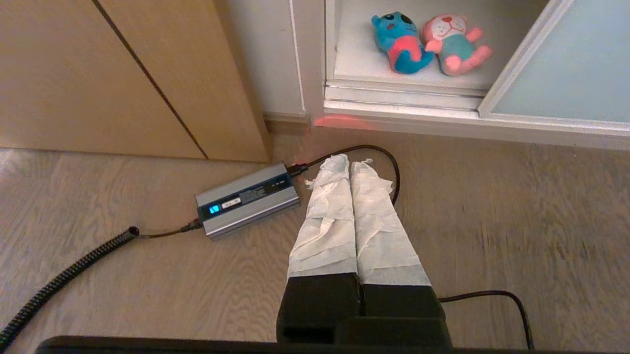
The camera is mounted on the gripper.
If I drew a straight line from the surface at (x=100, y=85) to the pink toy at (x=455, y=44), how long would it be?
76.4 centimeters
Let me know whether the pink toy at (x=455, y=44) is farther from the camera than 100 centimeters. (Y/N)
N
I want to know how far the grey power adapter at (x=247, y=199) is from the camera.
72.6 centimeters
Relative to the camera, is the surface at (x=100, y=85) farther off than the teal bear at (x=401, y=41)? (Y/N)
N
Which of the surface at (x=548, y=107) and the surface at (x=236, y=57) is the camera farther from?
The surface at (x=548, y=107)
